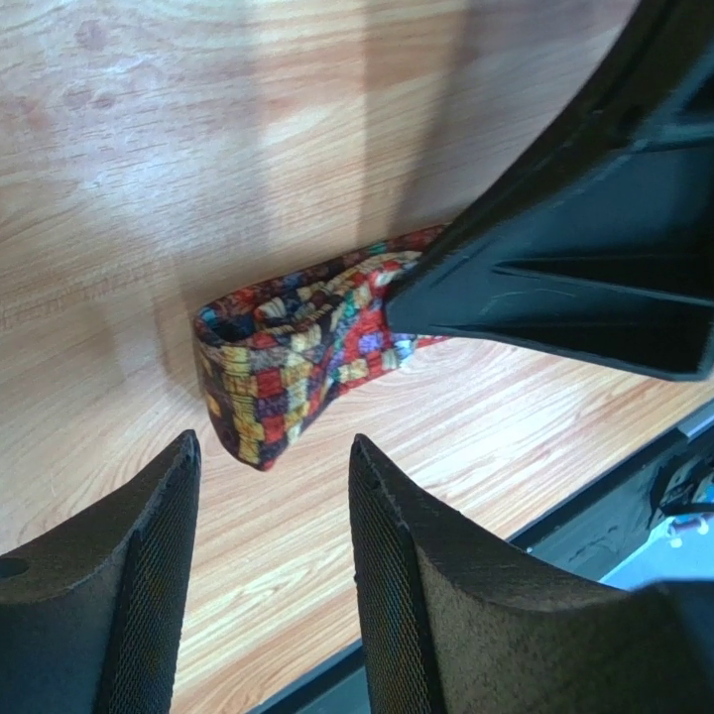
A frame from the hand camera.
How far from the tips of my gripper is the fabric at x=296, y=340?

Approximately 1.0 inches.

